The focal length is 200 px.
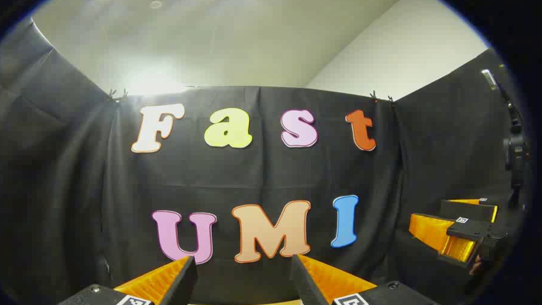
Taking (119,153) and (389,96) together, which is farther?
(389,96)

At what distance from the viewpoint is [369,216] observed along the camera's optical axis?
0.84 meters

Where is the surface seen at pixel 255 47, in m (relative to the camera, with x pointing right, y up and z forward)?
(-0.099, 1.061, 1.464)

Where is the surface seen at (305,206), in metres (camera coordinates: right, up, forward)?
(0.156, -0.261, 0.793)

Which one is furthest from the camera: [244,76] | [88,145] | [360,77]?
[244,76]

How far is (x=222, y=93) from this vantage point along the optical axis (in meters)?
0.97

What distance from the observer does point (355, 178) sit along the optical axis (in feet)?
2.87

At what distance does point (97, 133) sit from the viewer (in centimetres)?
70.6

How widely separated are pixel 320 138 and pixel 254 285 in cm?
84.9

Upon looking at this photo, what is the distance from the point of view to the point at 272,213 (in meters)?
0.78

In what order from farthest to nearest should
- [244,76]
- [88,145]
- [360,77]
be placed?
[244,76], [360,77], [88,145]

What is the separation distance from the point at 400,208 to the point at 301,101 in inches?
34.25

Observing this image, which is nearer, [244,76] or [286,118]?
[286,118]

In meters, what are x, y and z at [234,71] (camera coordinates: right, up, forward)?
(-0.300, 0.829, 1.556)

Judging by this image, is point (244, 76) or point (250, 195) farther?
point (244, 76)

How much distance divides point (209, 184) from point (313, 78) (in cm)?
157.1

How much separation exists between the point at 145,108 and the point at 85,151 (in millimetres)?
444

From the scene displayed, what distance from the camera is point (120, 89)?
1.09 m

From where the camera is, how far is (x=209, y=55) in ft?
4.89

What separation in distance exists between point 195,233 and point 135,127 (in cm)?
70.5

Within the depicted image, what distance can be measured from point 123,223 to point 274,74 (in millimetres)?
1744

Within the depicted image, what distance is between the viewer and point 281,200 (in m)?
0.80

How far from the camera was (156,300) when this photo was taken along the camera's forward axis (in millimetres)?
54
